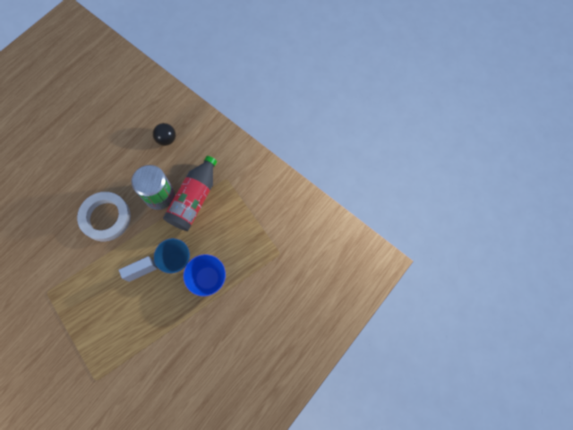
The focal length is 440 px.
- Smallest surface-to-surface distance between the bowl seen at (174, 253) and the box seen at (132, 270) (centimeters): 0.6
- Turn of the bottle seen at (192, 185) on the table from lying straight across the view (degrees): 66
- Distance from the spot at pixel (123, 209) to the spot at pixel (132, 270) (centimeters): 16.2
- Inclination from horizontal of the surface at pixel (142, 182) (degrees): 0
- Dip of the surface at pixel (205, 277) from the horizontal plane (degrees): 0
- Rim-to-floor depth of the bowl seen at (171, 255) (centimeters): 4.1
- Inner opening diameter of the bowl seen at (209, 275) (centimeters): 9.0
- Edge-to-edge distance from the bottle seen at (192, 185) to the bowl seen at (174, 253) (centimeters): 2.9
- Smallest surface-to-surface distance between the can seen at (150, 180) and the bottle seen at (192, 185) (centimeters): 1.2
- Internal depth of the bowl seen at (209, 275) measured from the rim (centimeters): 4.3
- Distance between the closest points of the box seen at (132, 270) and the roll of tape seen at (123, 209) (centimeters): 9.1
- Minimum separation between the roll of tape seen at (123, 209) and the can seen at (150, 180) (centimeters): 4.1
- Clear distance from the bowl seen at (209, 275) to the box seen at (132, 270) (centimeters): 7.3
